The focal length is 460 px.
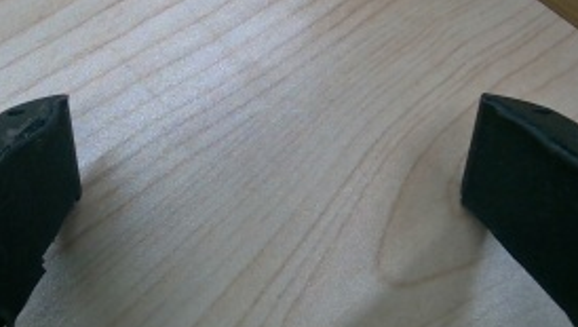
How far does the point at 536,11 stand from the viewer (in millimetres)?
124

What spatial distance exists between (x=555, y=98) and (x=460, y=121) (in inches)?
0.98

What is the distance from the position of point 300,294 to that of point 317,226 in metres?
0.014

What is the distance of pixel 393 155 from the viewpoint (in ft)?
0.347

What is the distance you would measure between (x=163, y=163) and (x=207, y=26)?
0.123ft

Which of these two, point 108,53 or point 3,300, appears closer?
point 3,300

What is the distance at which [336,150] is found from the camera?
10.5 cm

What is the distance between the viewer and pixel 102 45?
0.107m

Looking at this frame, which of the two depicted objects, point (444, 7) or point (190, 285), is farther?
point (444, 7)

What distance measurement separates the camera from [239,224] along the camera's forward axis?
0.317ft

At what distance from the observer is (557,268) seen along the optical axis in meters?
0.078

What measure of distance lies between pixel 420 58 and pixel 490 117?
3.4cm

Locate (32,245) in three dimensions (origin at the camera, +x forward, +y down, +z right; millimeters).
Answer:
(71, 13, -41)

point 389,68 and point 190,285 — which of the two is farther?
point 389,68

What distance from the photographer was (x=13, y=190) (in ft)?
0.216

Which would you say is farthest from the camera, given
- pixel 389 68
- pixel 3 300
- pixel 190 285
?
pixel 389 68

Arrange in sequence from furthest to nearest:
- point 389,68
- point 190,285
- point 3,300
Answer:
point 389,68, point 190,285, point 3,300

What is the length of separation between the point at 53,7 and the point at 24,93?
1.00 inches

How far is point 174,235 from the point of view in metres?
0.094

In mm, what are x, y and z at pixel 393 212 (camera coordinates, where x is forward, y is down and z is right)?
(101, 10, 22)

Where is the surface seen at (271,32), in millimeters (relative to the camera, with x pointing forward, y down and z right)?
(113, -33, -5)

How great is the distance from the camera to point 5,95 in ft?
0.328

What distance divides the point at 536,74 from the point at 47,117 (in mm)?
111
